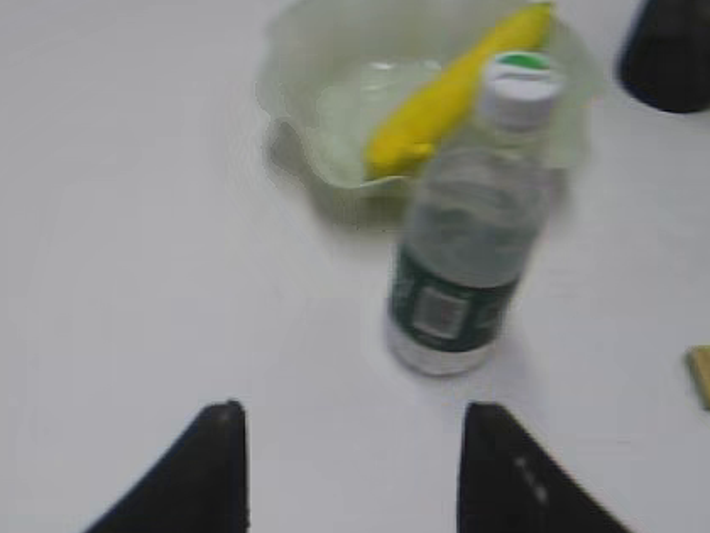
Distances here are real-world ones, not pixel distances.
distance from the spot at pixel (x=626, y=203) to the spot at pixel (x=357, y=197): 6.7 inches
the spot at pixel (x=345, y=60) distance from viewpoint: 21.8 inches
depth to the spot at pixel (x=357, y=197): 18.1 inches
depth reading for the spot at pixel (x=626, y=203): 20.1 inches
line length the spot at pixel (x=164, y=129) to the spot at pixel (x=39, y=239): 4.4 inches
